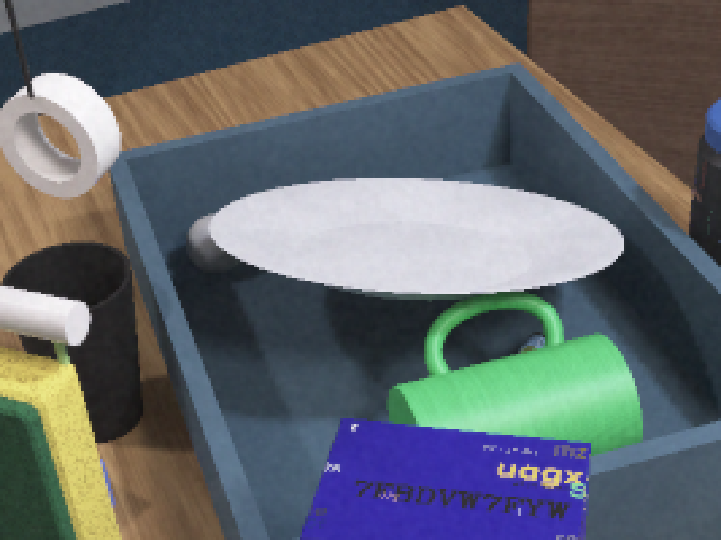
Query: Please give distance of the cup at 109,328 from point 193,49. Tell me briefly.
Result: Straight line: 207.7 centimeters.
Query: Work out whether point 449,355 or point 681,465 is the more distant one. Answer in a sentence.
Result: Point 449,355 lies farther out.
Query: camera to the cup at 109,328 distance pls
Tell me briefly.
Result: Maybe 71.5 centimeters.
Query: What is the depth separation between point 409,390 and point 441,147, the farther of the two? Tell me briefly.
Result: About 28.6 centimeters.
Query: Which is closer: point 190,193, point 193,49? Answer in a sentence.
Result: I'd say point 190,193.
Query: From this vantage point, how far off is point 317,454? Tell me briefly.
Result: Roughly 73.8 centimeters.
